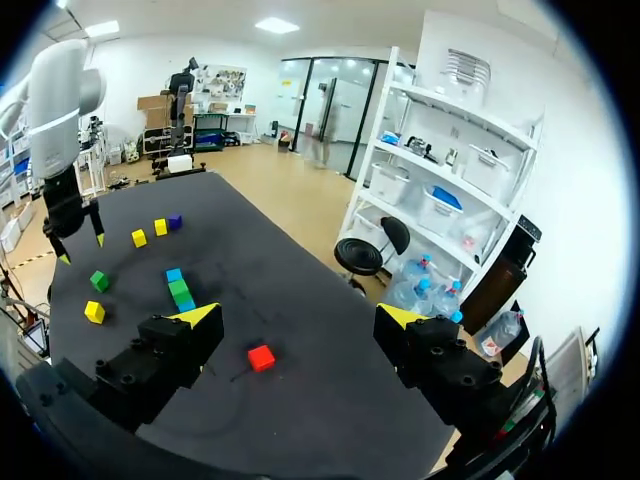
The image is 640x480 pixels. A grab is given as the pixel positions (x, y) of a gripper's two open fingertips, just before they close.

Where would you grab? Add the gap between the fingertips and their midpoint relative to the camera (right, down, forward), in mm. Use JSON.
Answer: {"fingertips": [[245, 367], [275, 355]], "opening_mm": 53, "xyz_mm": [-71, 201, 281]}

